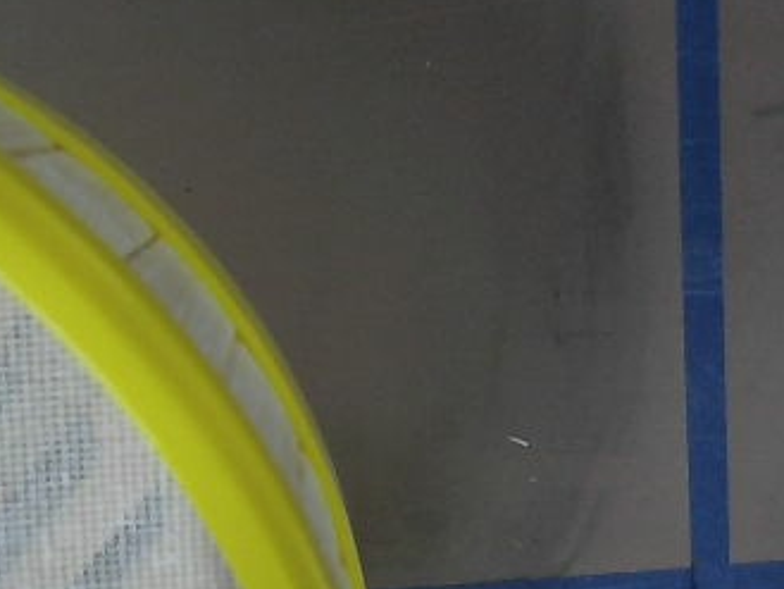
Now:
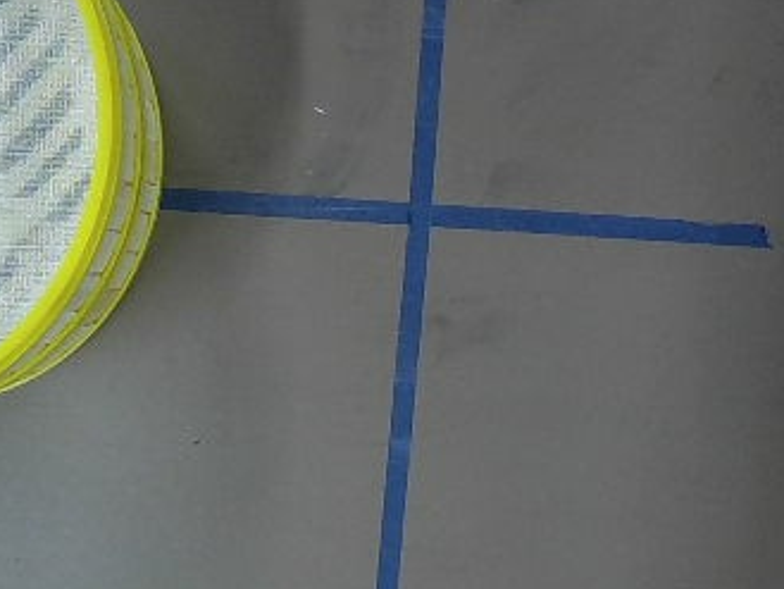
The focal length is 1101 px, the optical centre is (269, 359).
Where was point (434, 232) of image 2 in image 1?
out of view
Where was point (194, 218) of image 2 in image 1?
out of view
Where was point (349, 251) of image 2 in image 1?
out of view
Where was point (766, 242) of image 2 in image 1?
out of view
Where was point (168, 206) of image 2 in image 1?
out of view
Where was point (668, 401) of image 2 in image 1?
out of view
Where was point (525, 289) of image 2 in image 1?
out of view
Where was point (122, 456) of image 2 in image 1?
out of view
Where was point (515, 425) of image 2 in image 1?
out of view
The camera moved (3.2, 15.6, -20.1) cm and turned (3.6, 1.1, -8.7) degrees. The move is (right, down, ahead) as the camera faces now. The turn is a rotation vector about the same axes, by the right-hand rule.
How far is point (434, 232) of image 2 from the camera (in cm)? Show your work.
Same point in image 1: out of view, so can't triangulate
Depth ≈ 48.3 cm
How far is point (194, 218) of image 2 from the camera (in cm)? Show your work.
Same point in image 1: out of view, so can't triangulate
Depth ≈ 48.6 cm
